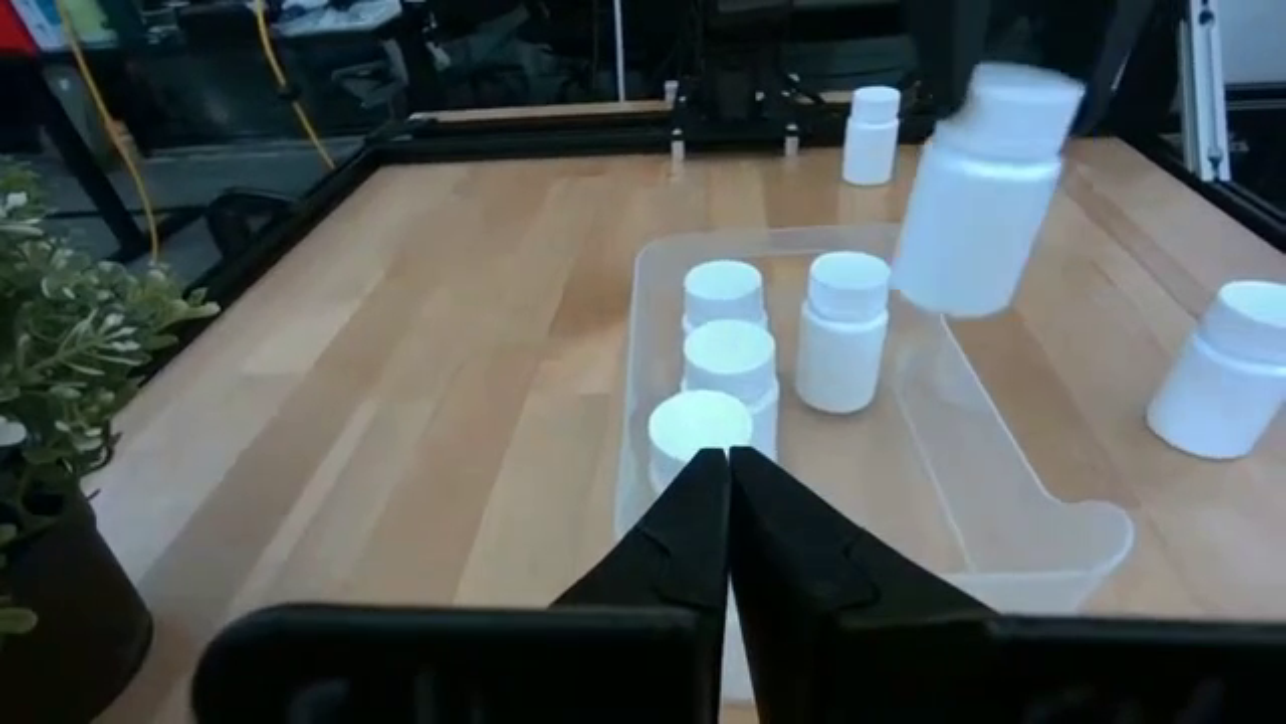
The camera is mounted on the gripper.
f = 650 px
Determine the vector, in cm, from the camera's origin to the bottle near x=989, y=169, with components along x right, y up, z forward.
(9.8, 5.7, 18.6)
